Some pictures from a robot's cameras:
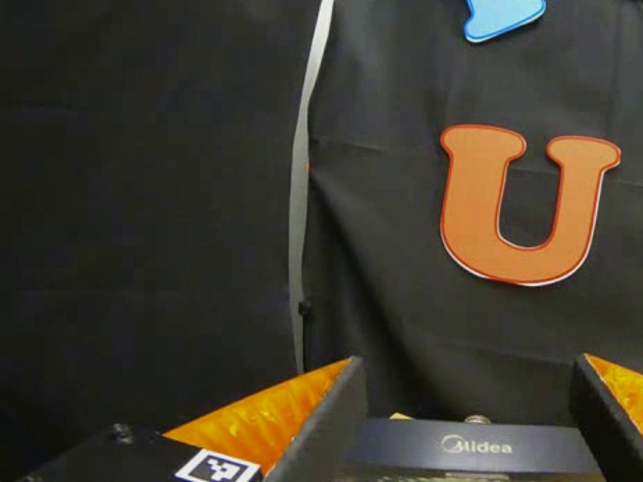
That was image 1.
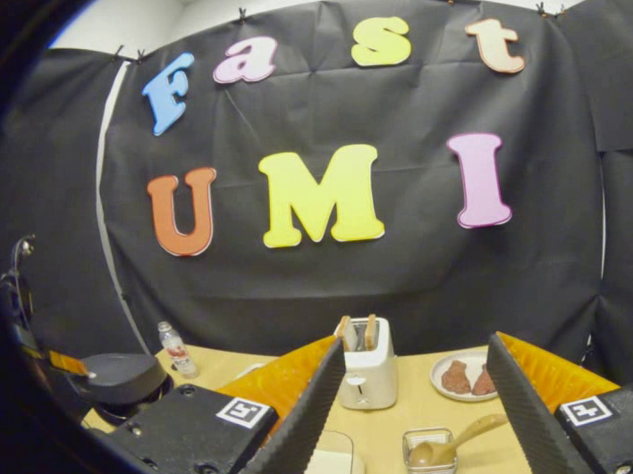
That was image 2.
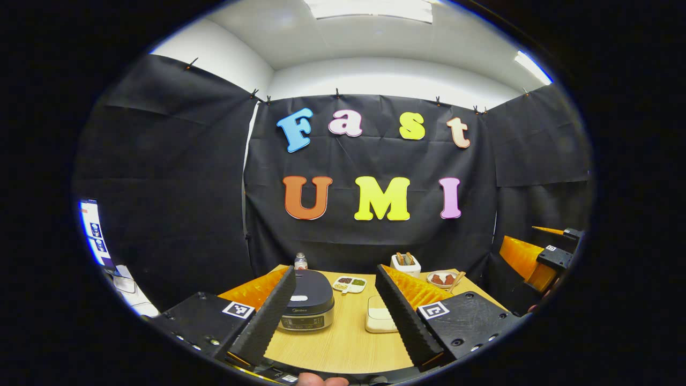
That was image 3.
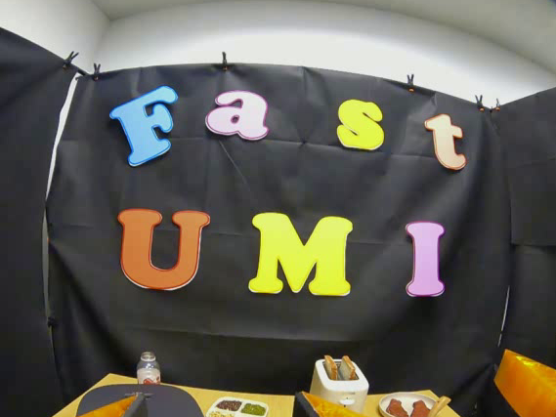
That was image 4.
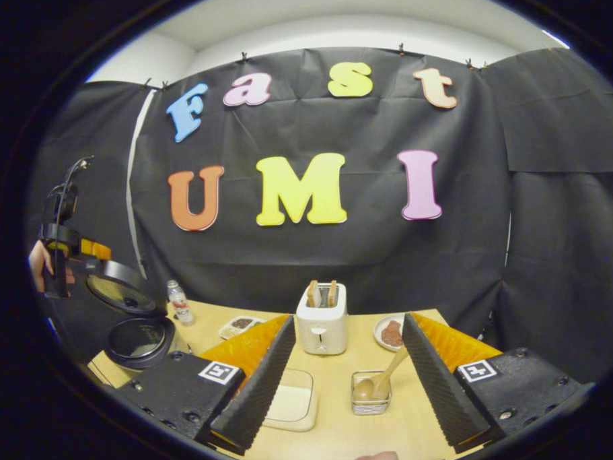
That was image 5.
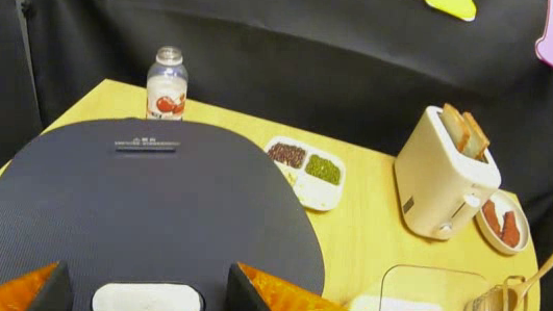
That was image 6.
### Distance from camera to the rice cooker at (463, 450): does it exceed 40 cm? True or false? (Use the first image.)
False

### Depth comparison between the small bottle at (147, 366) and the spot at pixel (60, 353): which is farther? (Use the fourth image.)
The spot at pixel (60, 353)

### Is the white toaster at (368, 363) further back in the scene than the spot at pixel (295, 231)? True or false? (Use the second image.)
False

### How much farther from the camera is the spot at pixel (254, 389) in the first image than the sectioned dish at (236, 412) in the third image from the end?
31.3 cm

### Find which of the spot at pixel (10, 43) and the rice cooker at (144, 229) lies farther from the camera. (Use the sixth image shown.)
The spot at pixel (10, 43)

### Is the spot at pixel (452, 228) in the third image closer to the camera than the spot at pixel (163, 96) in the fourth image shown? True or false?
True

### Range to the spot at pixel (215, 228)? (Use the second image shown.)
90.6 cm

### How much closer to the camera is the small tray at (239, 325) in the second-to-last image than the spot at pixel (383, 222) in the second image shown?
14.4 cm

